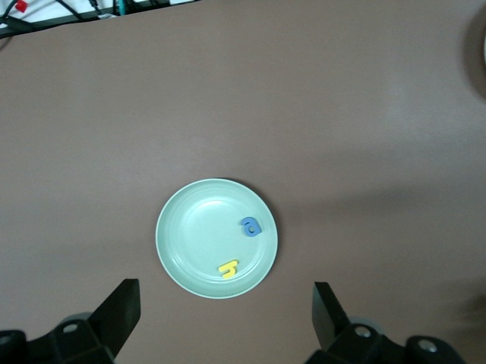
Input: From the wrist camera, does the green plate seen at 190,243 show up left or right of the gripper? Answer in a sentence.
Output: In this image, the green plate seen at 190,243 sits on the gripper's left.
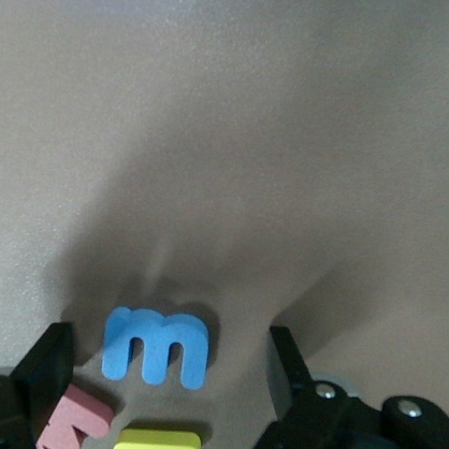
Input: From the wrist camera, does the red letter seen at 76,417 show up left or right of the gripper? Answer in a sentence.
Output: In this image, the red letter seen at 76,417 sits on the gripper's left.
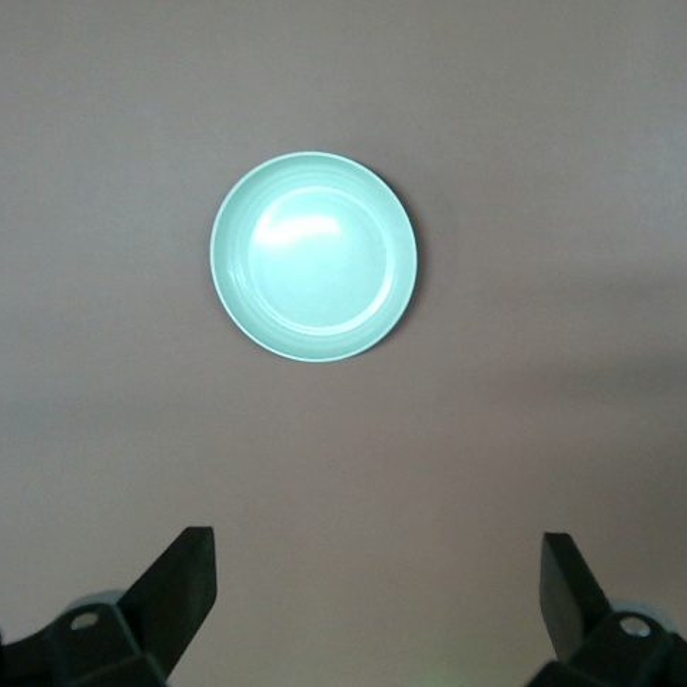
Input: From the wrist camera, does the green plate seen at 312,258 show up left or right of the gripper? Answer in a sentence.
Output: In this image, the green plate seen at 312,258 sits on the gripper's left.
